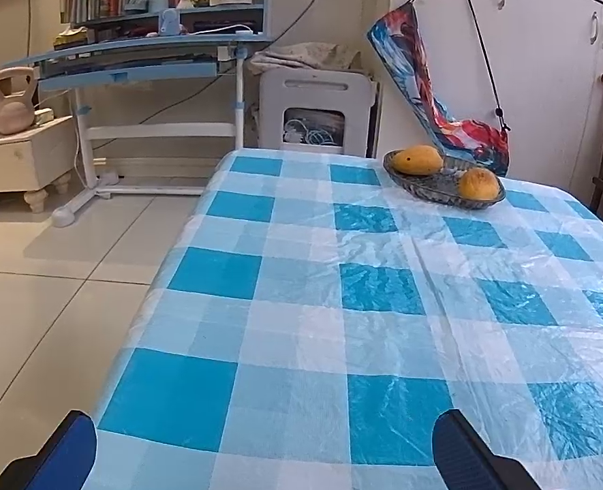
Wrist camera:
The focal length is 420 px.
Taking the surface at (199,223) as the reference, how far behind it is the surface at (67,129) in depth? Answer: Approximately 105.7 centimetres
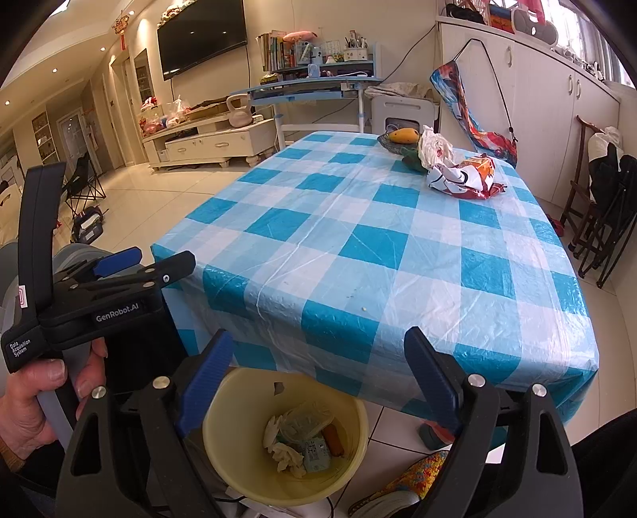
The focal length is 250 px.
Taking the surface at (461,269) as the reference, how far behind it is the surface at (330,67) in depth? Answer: Approximately 98.8 centimetres
